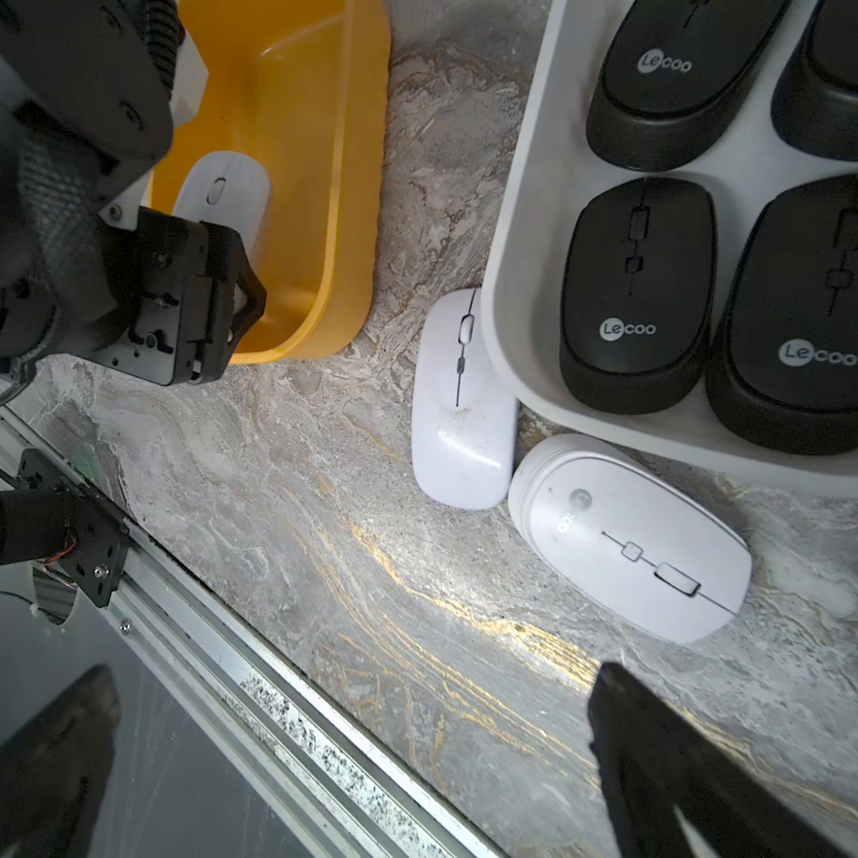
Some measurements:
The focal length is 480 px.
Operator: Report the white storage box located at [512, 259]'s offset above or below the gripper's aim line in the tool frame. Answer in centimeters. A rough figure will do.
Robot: 5 centimeters up
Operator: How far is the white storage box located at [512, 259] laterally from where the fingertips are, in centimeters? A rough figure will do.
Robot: 6 centimeters to the right
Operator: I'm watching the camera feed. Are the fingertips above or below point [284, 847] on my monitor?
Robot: above
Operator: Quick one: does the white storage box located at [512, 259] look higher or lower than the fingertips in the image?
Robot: higher
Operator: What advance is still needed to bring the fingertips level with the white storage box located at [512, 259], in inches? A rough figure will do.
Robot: ~6 inches
